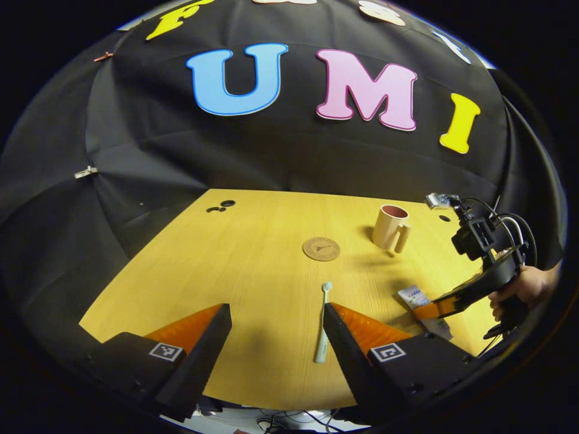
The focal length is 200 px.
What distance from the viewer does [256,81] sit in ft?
1.425

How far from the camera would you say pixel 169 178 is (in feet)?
1.931

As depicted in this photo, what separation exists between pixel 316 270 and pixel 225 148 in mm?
515

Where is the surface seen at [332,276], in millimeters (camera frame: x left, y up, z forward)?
(-81, -126, 342)

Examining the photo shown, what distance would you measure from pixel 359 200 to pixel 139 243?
0.864 m

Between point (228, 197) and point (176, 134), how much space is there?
0.324m

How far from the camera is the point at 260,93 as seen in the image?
0.458m

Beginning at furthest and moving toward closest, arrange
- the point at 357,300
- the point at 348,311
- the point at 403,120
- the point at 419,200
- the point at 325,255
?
1. the point at 419,200
2. the point at 403,120
3. the point at 325,255
4. the point at 357,300
5. the point at 348,311

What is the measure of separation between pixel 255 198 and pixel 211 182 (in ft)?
0.619

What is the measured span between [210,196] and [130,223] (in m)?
0.347

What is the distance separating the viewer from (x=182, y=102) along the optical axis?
0.455 metres

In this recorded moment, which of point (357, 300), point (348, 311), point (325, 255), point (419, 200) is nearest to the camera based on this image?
point (348, 311)

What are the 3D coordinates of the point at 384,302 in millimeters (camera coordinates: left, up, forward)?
(-169, -167, 279)

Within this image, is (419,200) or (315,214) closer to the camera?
(315,214)

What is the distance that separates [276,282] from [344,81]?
63.9 cm

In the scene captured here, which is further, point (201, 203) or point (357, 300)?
point (201, 203)

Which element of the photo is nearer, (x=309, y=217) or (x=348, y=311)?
(x=348, y=311)

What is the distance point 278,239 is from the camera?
0.443 metres

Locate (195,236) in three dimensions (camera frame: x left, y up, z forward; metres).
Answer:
(0.225, -0.053, 0.424)

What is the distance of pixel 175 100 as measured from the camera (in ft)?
1.459

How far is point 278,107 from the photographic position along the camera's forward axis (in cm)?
49.7

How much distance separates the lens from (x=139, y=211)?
22.29 inches

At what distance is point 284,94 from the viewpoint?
46.9 cm
